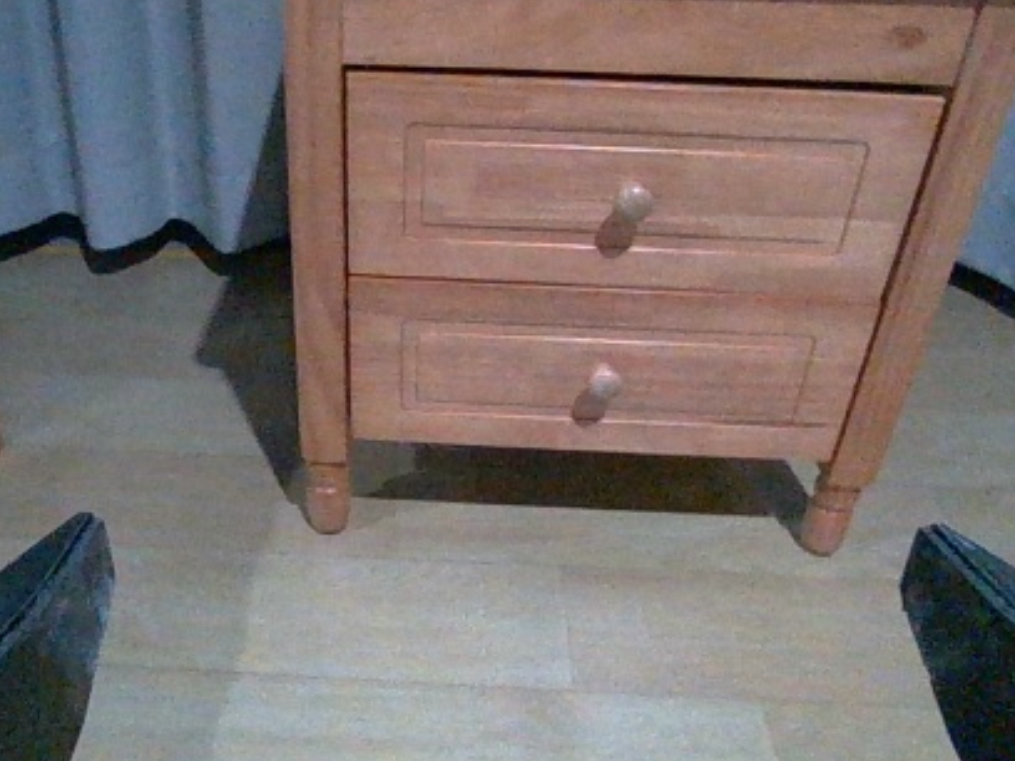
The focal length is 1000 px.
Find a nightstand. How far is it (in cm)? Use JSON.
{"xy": [645, 123], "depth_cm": 59.1}
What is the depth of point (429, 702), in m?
0.664
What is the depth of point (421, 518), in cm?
81.5
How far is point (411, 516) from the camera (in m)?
0.817
